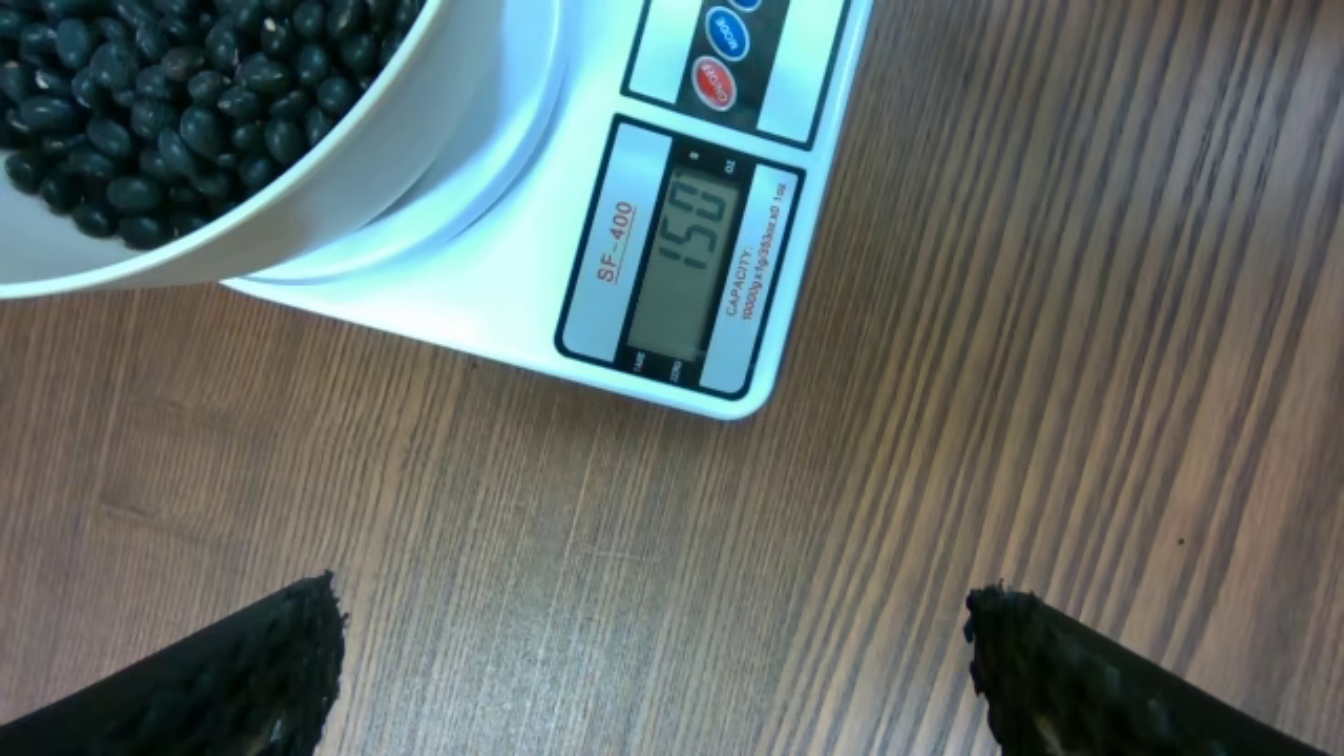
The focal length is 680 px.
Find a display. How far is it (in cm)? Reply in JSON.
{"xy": [679, 290], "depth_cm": 18.8}
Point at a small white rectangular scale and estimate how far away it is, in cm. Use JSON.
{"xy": [618, 282], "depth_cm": 18.7}
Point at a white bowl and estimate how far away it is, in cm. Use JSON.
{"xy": [370, 158], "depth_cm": 11.8}
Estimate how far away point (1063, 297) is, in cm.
20.4
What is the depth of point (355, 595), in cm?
20.9
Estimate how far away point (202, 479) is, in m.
0.210
